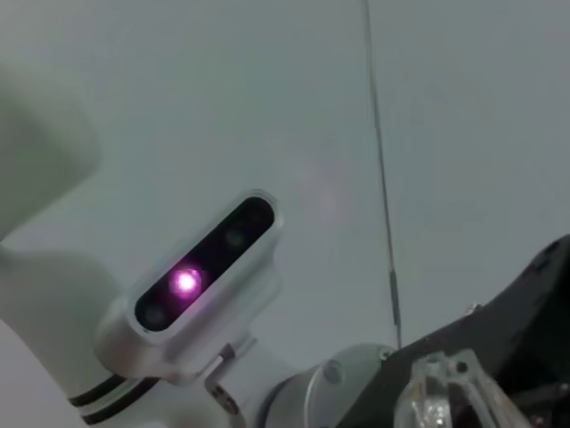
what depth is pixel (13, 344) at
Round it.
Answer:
0.72 m
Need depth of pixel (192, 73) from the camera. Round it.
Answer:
0.70 m
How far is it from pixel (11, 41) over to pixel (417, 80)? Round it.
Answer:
0.33 m
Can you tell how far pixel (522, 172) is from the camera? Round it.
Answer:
0.70 m
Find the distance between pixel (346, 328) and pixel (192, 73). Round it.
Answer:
0.25 m
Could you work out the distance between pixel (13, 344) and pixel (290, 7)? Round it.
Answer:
0.37 m
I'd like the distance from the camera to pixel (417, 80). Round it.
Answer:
0.69 m
